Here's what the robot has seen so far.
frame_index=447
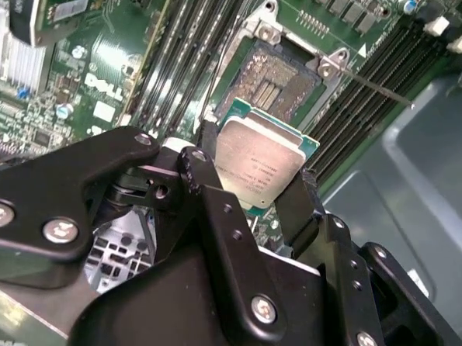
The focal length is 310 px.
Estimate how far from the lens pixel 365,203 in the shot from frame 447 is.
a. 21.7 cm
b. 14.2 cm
a.

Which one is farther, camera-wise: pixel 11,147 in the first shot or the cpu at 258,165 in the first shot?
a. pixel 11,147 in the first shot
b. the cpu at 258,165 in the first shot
a.

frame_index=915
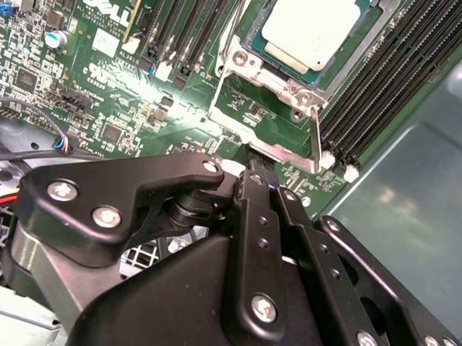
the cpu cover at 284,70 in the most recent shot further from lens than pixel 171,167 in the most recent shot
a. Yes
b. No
a.

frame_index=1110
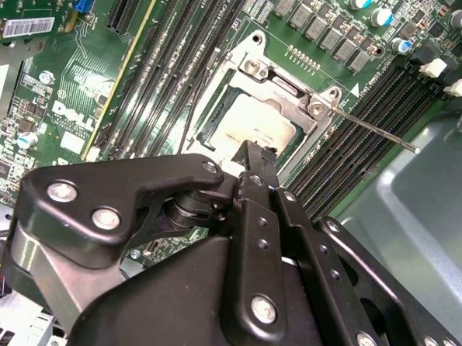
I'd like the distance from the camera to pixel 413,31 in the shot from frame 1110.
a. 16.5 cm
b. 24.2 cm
a.

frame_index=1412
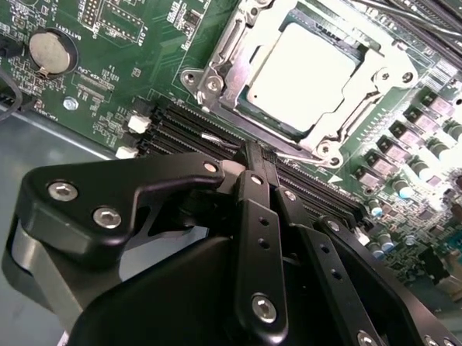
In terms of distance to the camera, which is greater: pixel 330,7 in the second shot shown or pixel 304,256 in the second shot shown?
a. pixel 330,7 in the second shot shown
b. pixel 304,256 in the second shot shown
a.

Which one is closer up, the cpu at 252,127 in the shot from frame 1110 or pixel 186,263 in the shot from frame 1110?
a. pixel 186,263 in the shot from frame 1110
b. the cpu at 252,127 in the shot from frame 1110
a.

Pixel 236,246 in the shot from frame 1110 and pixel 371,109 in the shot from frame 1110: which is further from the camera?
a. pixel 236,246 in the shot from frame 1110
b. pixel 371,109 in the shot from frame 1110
b.

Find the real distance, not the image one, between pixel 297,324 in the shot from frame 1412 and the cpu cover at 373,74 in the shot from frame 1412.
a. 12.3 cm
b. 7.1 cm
a.

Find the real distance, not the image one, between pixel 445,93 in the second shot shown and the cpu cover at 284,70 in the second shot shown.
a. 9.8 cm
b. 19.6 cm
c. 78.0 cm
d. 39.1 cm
a.

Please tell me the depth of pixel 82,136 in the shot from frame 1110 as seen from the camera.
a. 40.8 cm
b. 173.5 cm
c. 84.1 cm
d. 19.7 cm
d.

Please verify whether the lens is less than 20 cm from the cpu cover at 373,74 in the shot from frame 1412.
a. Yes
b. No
a.

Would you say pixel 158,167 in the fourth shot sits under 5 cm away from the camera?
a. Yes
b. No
b.

